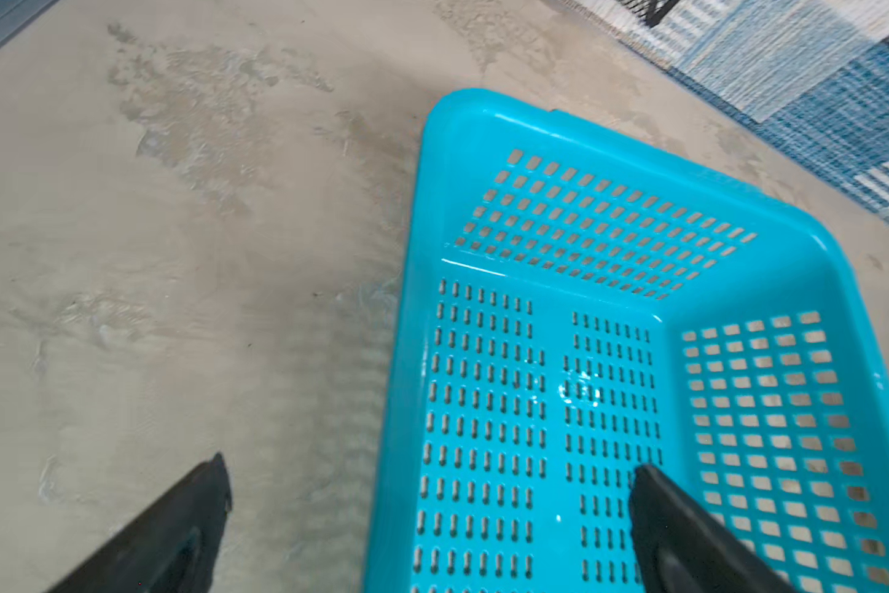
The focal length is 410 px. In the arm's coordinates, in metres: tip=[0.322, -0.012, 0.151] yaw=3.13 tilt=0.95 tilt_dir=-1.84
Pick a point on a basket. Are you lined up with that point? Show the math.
Basket: pixel (633, 320)
Going straight down, the gripper lands at: (392, 486)
Error right in the image ~ 0.207 m
Error up in the image ~ 0.091 m
Image right, in the arm's axes = (cos(yaw), sin(yaw)) = (cos(3.13), sin(3.13)) = (-1.000, 0.012)
Image up, in the arm's axes = (-sin(yaw), cos(yaw)) = (-0.012, -1.000)
Move = error right * image right + error up * image up = 0.207 * (-1.000, 0.012) + 0.091 * (-0.012, -1.000) = (-0.208, -0.089) m
Target = tip + move = (0.322, -0.012) + (-0.208, -0.089) = (0.114, -0.101) m
Length of the move = sqrt((-0.208)**2 + (-0.089)**2) = 0.226 m
Lined up (within 0.02 m)? 0.226 >= 0.02, so no
